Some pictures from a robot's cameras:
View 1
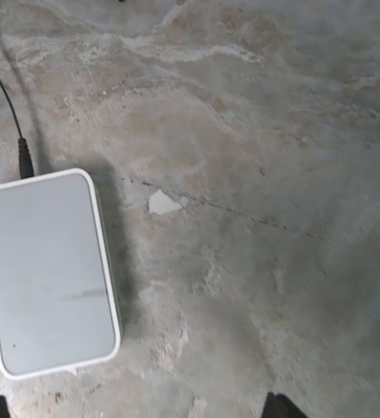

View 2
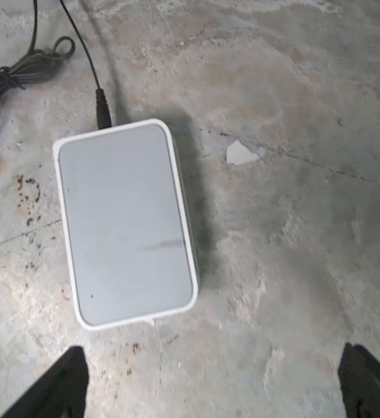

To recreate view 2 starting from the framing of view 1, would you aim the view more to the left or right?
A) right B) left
B
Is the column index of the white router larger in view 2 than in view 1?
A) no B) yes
B
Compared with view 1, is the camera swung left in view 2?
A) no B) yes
B
